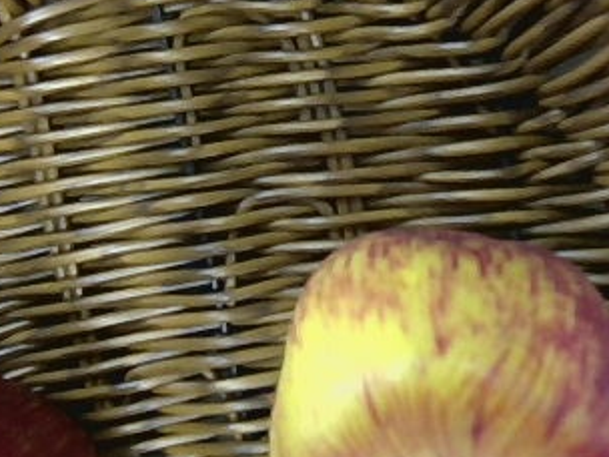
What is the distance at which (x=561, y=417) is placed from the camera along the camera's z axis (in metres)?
0.133

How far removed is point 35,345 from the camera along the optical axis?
0.691 feet

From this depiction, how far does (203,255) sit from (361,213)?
3.4cm

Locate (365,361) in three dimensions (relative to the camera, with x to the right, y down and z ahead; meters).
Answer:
(0.009, 0.019, 0.137)

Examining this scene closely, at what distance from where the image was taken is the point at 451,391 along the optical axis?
0.437 feet

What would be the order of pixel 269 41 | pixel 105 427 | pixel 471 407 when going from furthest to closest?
pixel 105 427, pixel 269 41, pixel 471 407

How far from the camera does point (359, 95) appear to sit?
0.187 meters

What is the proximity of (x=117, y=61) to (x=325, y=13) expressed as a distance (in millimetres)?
43

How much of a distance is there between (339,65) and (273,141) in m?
0.021

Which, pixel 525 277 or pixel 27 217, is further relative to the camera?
pixel 27 217

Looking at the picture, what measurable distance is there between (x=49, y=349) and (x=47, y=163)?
4.2 centimetres

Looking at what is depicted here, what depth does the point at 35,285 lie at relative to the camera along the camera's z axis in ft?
0.671

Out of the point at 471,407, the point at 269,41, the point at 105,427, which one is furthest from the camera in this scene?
the point at 105,427

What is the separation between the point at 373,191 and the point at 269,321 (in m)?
0.036

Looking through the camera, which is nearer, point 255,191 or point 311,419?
point 311,419

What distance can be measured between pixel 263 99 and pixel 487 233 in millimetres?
53

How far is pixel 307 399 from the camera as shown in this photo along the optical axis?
5.59 inches

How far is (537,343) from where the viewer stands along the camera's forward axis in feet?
0.449

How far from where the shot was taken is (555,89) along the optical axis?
176mm

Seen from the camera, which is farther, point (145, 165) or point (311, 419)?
point (145, 165)

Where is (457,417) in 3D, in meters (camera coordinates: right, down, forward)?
(0.022, 0.027, 0.133)

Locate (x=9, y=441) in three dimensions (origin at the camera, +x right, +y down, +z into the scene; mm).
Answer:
(-53, 38, 175)

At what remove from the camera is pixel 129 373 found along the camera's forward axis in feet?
0.684
